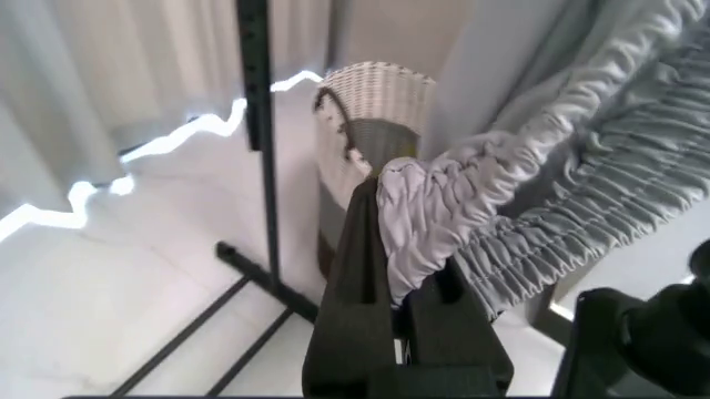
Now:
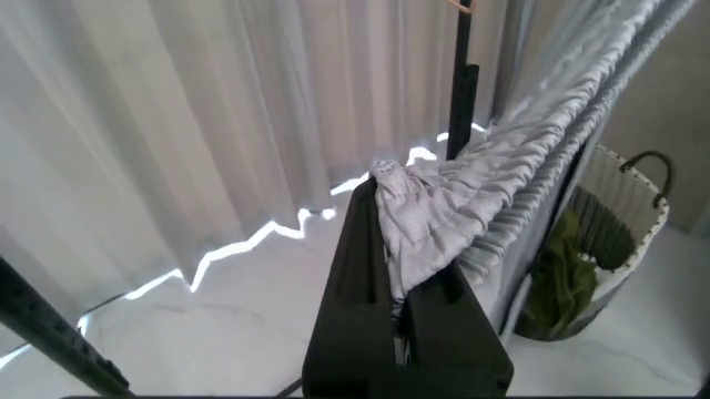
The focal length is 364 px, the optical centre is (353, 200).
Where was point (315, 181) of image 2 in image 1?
[89, 144]
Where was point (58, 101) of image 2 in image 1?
out of view
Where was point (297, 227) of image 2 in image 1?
[69, 209]
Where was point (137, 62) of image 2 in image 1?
out of view
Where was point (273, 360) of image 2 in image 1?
out of view
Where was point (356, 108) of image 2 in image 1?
[143, 37]
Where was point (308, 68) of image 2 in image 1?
out of view
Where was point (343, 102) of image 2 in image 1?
[118, 26]
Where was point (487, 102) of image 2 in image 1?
[322, 47]
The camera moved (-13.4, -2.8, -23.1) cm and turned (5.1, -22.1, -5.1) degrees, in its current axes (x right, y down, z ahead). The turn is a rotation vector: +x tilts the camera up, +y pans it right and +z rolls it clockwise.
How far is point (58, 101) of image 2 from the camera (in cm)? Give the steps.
In image 1: out of view, so can't triangulate
Depth ~ 86.1 cm
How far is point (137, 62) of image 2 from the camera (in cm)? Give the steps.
In image 1: out of view, so can't triangulate
Depth ~ 92.3 cm
